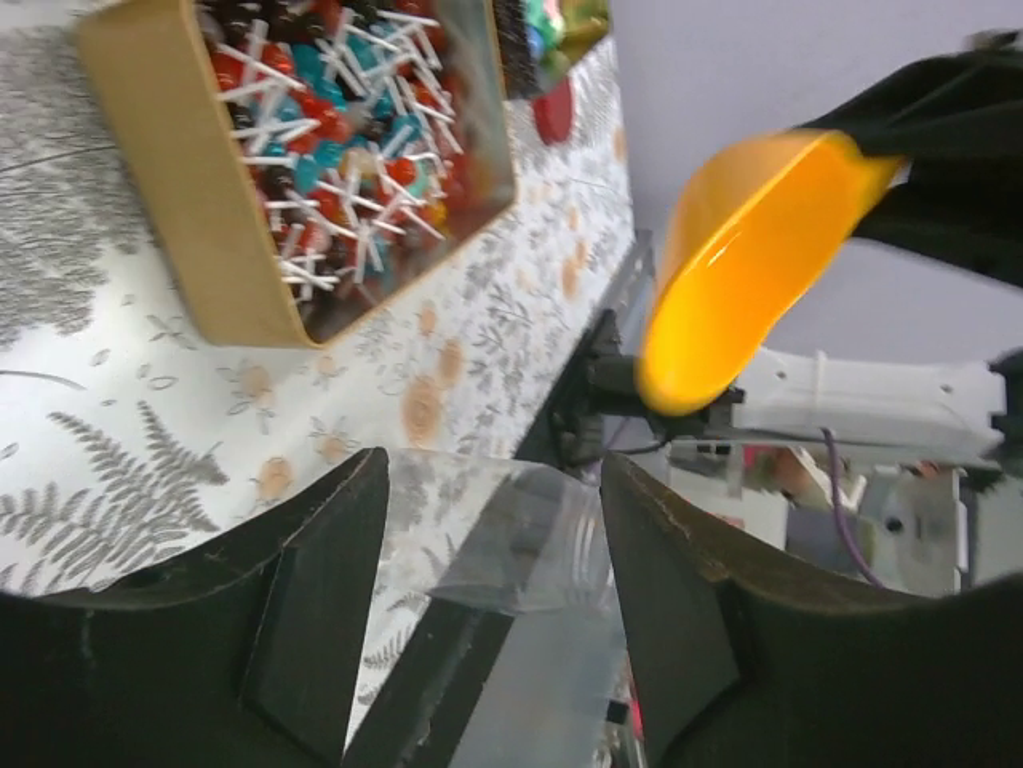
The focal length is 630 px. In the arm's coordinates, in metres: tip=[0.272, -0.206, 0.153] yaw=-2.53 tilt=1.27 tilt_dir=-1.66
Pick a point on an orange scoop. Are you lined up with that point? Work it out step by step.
Orange scoop: at (761, 220)
Spot straight below the gripper: (128, 430)
Offset right in the picture ≈ 0.063 m
Offset up in the picture ≈ 0.066 m
Picture right, in the arm's axes = (cos(yaw), sin(yaw)) = (cos(-2.53), sin(-2.53)) = (-0.819, -0.574)
Picture up, in the arm's axes = (-sin(yaw), cos(yaw)) = (0.574, -0.819)
Move = offset right × picture right + offset up × picture up = 0.063 × (-0.819, -0.574) + 0.066 × (0.574, -0.819) = (-0.014, -0.090) m
Target = tip + move = (0.272, -0.206) + (-0.014, -0.090) = (0.258, -0.296) m
Length of the move = √((-0.014)² + (-0.090)²) = 0.091 m
Lined up (within 0.02 m)? 0.091 ≥ 0.02, so no
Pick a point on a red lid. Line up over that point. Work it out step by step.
Red lid: at (552, 111)
Spot straight below the gripper: (128, 430)
Offset right in the picture ≈ 0.333 m
Offset up in the picture ≈ 0.214 m
Picture right, in the arm's axes = (cos(yaw), sin(yaw)) = (cos(-2.53), sin(-2.53)) = (-0.819, -0.574)
Picture up, in the arm's axes = (-sin(yaw), cos(yaw)) = (0.574, -0.819)
Move = offset right × picture right + offset up × picture up = 0.333 × (-0.819, -0.574) + 0.214 × (0.574, -0.819) = (-0.150, -0.366) m
Target = tip + move = (0.272, -0.206) + (-0.150, -0.366) = (0.122, -0.572) m
Length of the move = √((-0.150)² + (-0.366)²) = 0.396 m
Lined up to begin with (within 0.02 m)? 0.396 ≥ 0.02, so no
